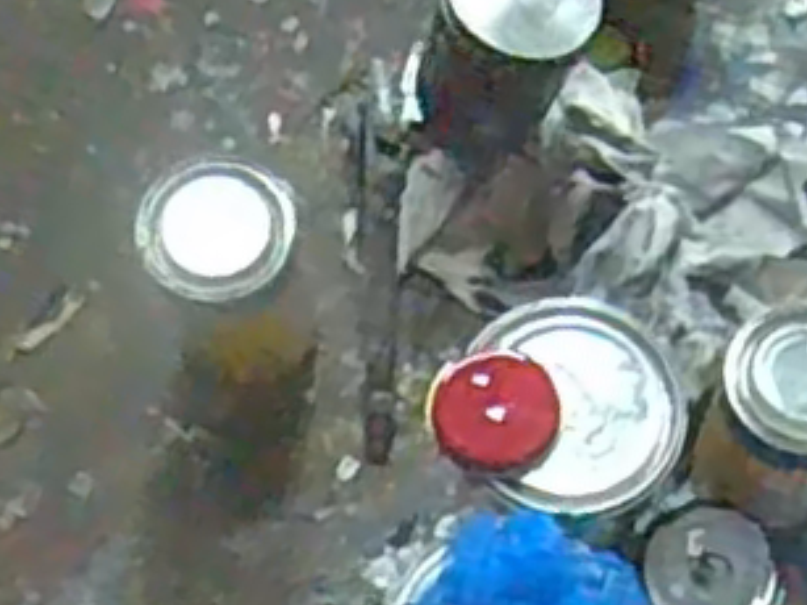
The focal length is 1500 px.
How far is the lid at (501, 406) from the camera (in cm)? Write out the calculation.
Edges: (425, 414), (561, 414)
Physical size ≈ 6.2 cm
Size in the image = 561 − 425 = 136 px
Depth = focal length × physical size ÷ size in the image = 1500 × 6.2 ÷ 136 = 68.4 cm
